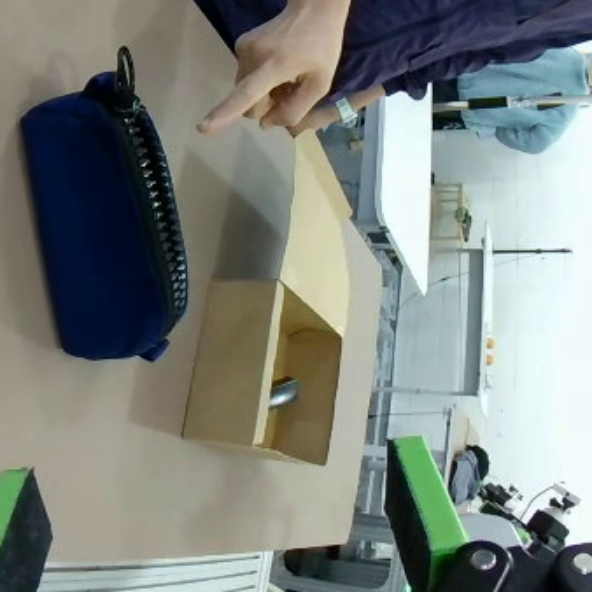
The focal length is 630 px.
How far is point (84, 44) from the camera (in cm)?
52.4
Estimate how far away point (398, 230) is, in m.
1.520
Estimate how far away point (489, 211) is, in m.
4.512
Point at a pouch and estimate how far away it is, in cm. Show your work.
Pixel: (102, 226)
Edges: (82, 91), (133, 356)
Span in pixels = √((133 − 82)² + (356 − 91)²) = 270 px
Real span ≈ 20.4 cm
Depth = focal length × real span ÷ span in pixels = 630 × 20.4 ÷ 270 = 47.6 cm
